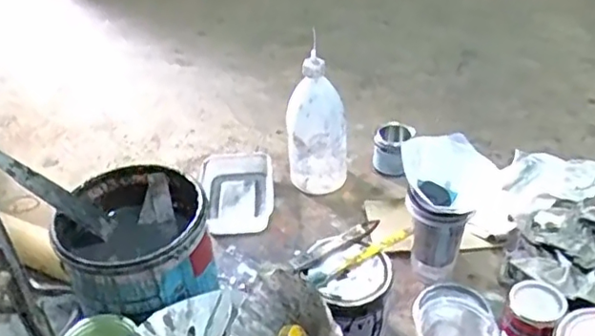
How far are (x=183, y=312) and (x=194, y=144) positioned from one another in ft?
1.583

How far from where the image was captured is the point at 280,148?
1.108 metres

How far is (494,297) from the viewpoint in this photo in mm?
816

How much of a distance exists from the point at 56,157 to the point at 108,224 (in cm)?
40.5

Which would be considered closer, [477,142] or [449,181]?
[449,181]

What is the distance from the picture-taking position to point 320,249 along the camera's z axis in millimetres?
704

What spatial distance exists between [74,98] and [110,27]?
1.076 ft

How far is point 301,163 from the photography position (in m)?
0.962

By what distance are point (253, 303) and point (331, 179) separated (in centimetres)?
35.4

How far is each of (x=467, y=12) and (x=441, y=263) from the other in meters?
0.715

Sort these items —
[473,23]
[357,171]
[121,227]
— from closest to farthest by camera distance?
[121,227]
[357,171]
[473,23]

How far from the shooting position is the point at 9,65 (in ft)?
4.255

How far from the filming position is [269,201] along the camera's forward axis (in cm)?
95.6

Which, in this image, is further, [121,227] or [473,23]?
[473,23]

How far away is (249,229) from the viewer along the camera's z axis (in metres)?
0.922

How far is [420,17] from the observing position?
1.467m

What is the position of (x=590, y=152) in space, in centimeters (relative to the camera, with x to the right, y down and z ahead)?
(52.9, -2.8, 106.3)

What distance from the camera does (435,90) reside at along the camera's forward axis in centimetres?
119.5

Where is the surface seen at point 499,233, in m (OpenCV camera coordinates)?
(0.300, 0.097, 0.876)

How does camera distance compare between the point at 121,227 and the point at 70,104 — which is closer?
the point at 121,227

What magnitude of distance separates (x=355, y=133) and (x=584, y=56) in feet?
1.987

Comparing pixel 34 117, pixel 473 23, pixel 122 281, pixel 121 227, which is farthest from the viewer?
pixel 473 23

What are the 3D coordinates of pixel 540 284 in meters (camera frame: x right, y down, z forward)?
(0.309, 0.149, 0.752)
